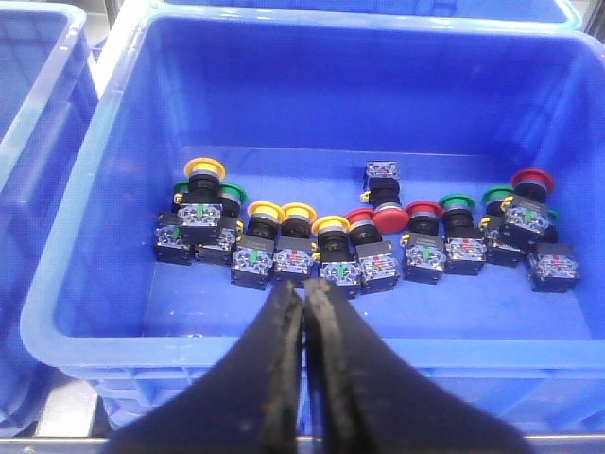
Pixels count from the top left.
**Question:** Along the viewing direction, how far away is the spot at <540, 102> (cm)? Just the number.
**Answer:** 49.5

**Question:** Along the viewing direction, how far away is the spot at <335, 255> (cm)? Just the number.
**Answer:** 42.4

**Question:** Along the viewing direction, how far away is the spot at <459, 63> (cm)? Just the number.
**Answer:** 45.8

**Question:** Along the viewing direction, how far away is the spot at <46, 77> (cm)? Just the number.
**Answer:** 35.3

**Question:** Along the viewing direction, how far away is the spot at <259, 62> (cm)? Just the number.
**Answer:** 45.2

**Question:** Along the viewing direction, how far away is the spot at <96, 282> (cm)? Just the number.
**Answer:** 29.5

